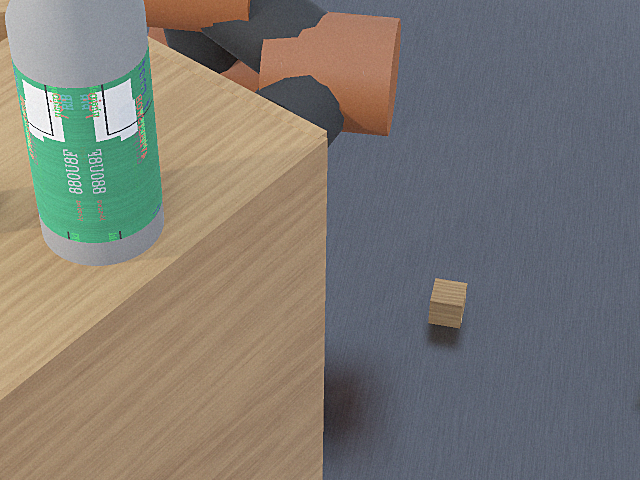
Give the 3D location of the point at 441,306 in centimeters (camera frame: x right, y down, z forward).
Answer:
(11.2, 6.1, 134.0)

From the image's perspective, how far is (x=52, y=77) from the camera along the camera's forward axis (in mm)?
602

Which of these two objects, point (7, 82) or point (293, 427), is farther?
point (293, 427)

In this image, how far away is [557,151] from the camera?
1.53 metres

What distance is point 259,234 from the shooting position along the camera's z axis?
0.73 metres

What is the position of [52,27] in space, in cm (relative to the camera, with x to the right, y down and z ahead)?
(-10.8, -8.6, 58.9)

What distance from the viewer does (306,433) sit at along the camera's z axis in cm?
89.3

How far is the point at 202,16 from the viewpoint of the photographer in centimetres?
121.8

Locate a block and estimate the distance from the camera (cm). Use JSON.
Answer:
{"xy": [447, 303], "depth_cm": 133.6}

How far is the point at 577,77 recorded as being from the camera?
1625 millimetres

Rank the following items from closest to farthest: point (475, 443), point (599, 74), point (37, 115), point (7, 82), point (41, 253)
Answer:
point (37, 115) → point (41, 253) → point (7, 82) → point (475, 443) → point (599, 74)

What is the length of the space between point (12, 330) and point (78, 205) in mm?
63

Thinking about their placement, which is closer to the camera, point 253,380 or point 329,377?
point 253,380

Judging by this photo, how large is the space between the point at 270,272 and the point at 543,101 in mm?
891

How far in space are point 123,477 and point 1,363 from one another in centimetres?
12.7

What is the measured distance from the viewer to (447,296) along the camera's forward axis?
1.34m

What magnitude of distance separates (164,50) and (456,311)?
0.61 m

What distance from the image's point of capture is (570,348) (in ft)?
4.39
